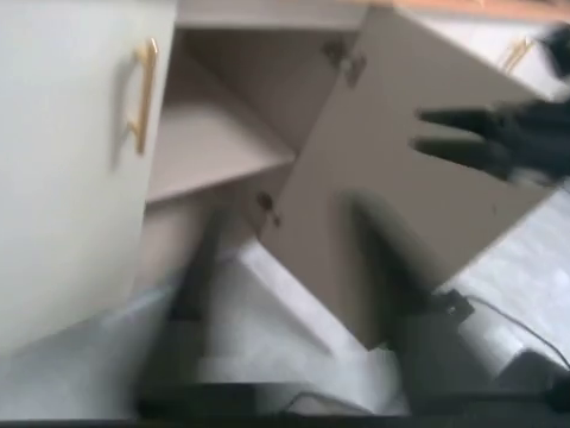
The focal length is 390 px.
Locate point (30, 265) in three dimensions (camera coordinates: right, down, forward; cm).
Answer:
(-32.4, 6.6, 46.7)

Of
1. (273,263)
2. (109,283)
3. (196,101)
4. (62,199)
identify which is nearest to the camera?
(62,199)

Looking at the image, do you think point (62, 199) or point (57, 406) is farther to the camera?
point (57, 406)

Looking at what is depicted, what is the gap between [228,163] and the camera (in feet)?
2.48

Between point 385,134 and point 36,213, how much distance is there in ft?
1.94

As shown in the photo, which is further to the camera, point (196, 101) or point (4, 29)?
point (196, 101)

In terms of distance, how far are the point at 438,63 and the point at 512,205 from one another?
0.26 meters

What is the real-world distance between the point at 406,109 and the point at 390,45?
11.3cm

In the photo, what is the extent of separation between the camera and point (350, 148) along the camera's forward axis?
800mm

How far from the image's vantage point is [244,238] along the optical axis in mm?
1029

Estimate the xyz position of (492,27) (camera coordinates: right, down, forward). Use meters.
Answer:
(0.453, -0.408, 0.880)

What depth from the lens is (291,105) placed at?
0.86 metres

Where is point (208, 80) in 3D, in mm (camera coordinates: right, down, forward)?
(-189, -327, 941)

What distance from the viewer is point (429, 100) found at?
2.211 feet

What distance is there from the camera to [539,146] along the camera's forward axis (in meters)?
0.35

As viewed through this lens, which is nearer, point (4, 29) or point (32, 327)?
point (4, 29)

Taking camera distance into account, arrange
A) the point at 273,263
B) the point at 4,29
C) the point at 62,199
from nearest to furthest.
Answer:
the point at 4,29 → the point at 62,199 → the point at 273,263

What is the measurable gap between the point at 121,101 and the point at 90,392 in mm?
628

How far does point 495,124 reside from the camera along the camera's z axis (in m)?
0.41

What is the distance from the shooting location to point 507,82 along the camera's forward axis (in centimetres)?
60.0

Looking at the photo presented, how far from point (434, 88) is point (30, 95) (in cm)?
59.3

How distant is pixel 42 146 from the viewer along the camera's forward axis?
359mm

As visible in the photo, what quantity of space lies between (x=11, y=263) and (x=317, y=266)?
2.178 feet
